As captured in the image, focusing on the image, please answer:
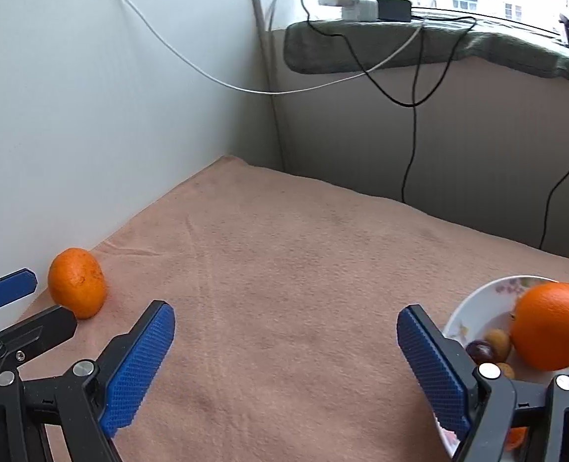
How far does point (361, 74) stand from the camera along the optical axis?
391 mm

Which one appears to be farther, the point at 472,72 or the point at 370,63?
the point at 370,63

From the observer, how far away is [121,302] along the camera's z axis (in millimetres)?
284

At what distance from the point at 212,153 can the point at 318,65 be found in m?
0.219

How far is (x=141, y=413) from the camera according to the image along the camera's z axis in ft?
0.624

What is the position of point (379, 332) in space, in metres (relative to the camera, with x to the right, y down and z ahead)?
(0.074, 0.080, 0.224)

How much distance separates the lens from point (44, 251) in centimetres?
28.6

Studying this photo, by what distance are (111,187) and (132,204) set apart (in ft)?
0.137

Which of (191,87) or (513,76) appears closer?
(513,76)

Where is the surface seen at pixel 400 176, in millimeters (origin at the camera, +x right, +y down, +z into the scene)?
(183, -85, 453)

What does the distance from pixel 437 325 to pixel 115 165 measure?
39.3 cm

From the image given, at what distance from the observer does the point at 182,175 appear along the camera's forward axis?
43.5 centimetres

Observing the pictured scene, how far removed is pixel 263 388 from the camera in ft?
0.668

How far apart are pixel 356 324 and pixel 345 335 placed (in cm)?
1.3

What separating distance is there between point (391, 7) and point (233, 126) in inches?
12.98

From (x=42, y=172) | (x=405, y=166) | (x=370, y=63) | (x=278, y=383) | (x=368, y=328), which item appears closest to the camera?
(x=278, y=383)

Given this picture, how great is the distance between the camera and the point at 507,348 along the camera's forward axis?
0.528ft

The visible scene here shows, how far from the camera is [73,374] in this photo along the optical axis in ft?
0.209

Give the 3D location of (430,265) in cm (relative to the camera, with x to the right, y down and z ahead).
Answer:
(13.6, 3.3, 26.3)

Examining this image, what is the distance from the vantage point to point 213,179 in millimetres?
439

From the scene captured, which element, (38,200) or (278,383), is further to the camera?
(38,200)

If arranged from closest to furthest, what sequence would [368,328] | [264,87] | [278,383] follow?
[278,383] → [368,328] → [264,87]

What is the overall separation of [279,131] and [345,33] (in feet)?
0.796
